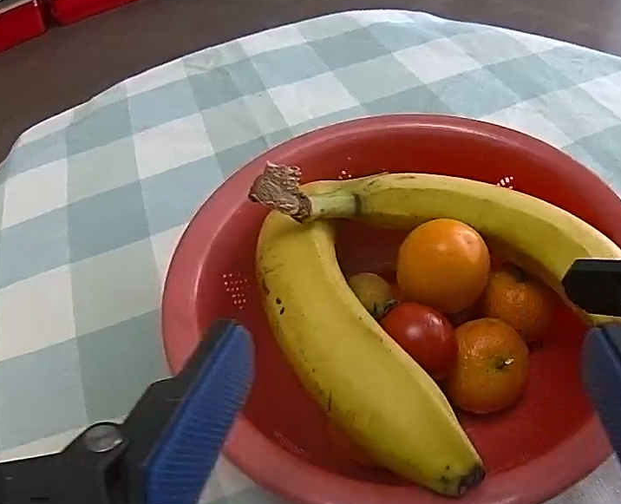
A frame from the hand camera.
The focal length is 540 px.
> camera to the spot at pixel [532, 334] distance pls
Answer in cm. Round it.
21 centimetres
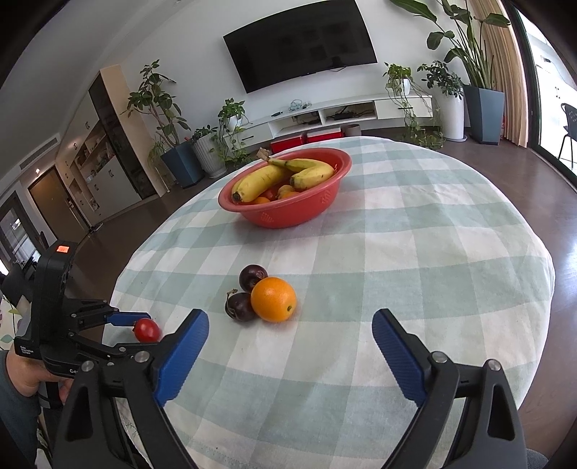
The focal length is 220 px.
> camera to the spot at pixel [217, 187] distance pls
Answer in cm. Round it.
51 centimetres
